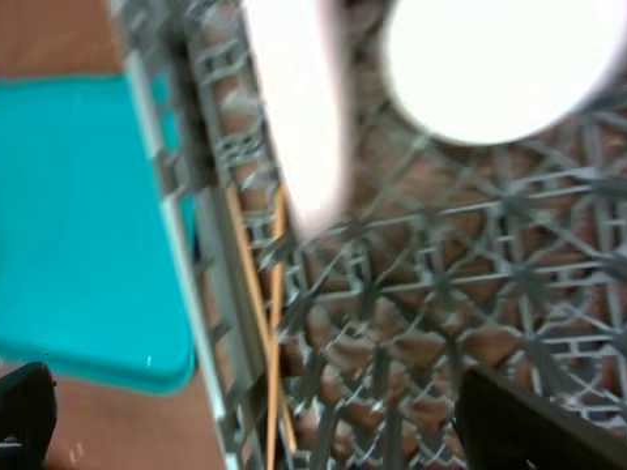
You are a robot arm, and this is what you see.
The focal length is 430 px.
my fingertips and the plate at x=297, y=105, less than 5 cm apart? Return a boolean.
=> false
